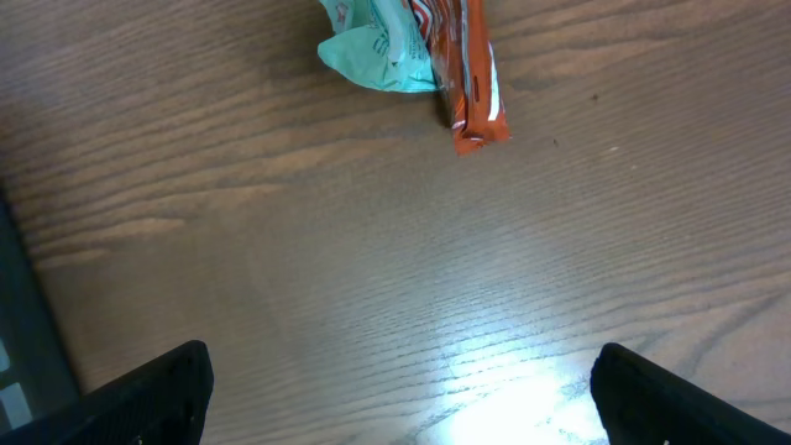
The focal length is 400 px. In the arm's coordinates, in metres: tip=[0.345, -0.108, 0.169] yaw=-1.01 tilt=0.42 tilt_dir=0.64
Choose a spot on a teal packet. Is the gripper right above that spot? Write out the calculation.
Teal packet: at (375, 51)
Spot straight below the gripper: (405, 263)
Error right in the image ≈ -0.017 m
Error up in the image ≈ 0.125 m
Image right, in the arm's axes = (cos(yaw), sin(yaw)) = (cos(-1.01), sin(-1.01)) = (0.532, -0.847)
Image up, in the arm's axes = (-sin(yaw), cos(yaw)) = (0.847, 0.532)
Move = error right * image right + error up * image up = -0.017 * (0.532, -0.847) + 0.125 * (0.847, 0.532) = (0.097, 0.081) m
New position = tip + move = (0.345, -0.108) + (0.097, 0.081) = (0.442, -0.027) m
Distance to move = sqrt(0.097^2 + 0.081^2) = 0.126 m
Lined up (within 0.02 m)? 0.126 >= 0.02, so no
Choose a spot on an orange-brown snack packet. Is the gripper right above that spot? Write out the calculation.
Orange-brown snack packet: at (451, 20)
Spot straight below the gripper: (405, 263)
Error right in the image ≈ 0.027 m
Error up in the image ≈ 0.147 m
Image right, in the arm's axes = (cos(yaw), sin(yaw)) = (cos(-1.01), sin(-1.01)) = (0.532, -0.847)
Image up, in the arm's axes = (-sin(yaw), cos(yaw)) = (0.847, 0.532)
Move = error right * image right + error up * image up = 0.027 * (0.532, -0.847) + 0.147 * (0.847, 0.532) = (0.139, 0.055) m
New position = tip + move = (0.345, -0.108) + (0.139, 0.055) = (0.484, -0.053) m
Distance to move = sqrt(0.139^2 + 0.055^2) = 0.149 m
Lined up (within 0.02 m)? 0.149 >= 0.02, so no
